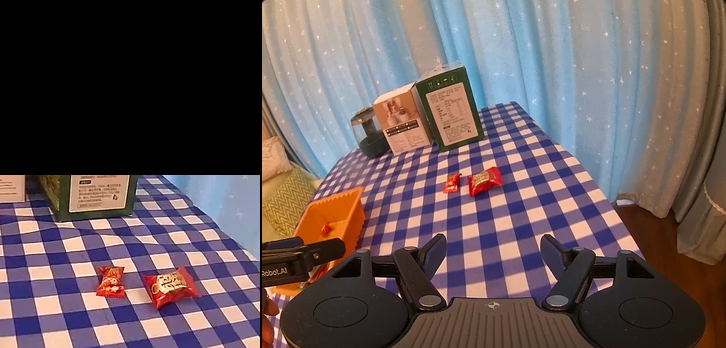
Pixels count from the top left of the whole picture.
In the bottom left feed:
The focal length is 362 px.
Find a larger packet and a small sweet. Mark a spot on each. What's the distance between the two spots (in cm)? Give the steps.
Larger packet: pixel (170, 288), depth ≈ 41.3 cm
Small sweet: pixel (111, 282), depth ≈ 43.0 cm
Difference across the image ≈ 6.9 cm
Depth difference = 43.0 - 41.3 = 1.7 cm
Distance = √(difference across the image² + depth difference²) = √(6.9² + 1.7²) = 7.1 cm
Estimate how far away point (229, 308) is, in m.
0.430
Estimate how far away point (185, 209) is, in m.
0.616
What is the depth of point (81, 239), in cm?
50.7
